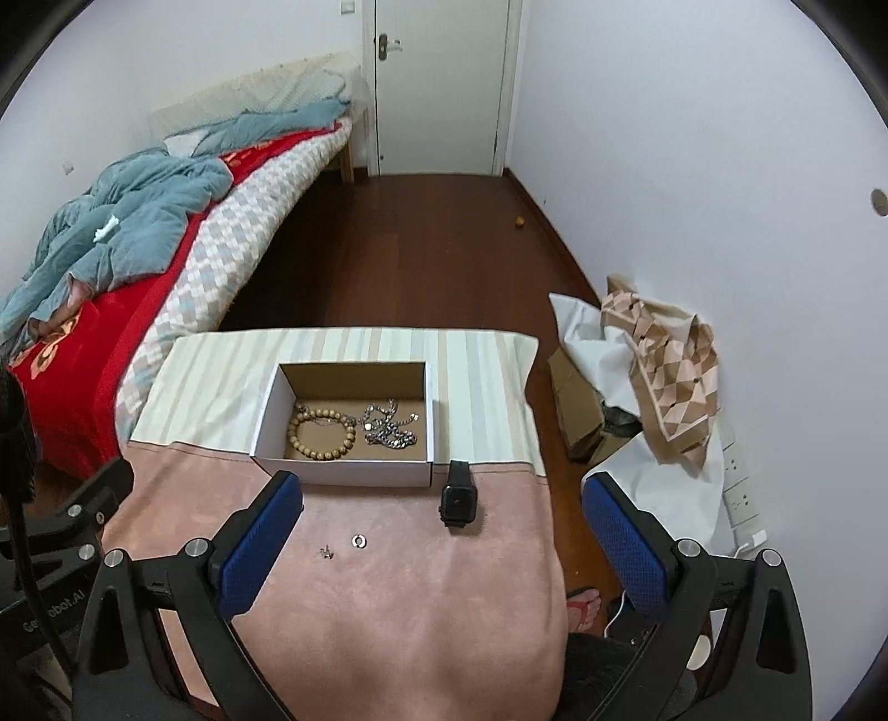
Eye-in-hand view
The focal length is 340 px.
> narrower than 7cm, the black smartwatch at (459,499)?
yep
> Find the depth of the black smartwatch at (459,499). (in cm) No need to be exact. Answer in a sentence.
The depth of the black smartwatch at (459,499) is 30cm.
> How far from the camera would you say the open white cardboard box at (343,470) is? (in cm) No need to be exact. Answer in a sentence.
In this image, the depth of the open white cardboard box at (343,470) is roughly 31cm.
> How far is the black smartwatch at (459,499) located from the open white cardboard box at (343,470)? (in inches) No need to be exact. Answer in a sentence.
The straight-line distance between the black smartwatch at (459,499) and the open white cardboard box at (343,470) is 4in.
